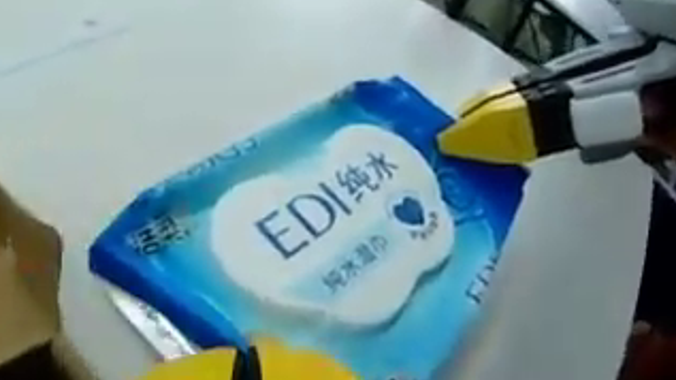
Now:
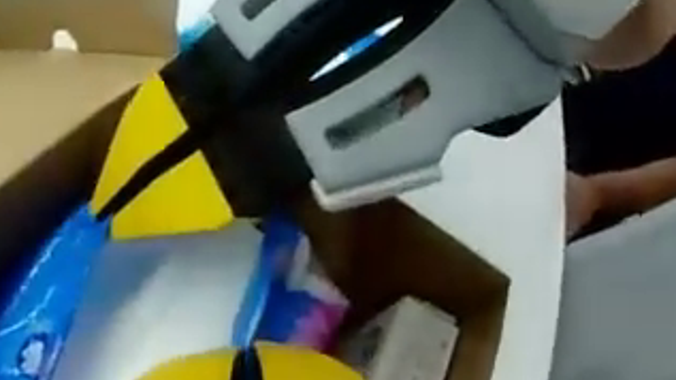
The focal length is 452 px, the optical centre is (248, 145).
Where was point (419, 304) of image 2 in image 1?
out of view
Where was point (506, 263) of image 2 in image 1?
out of view
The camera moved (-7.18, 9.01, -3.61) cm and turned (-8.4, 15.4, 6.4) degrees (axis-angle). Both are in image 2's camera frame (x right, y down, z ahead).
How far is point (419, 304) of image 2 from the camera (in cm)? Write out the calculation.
In image 1: out of view, so can't triangulate
Depth: about 15.3 cm
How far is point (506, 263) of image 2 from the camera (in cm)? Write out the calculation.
In image 1: out of view, so can't triangulate
Depth: about 26.4 cm
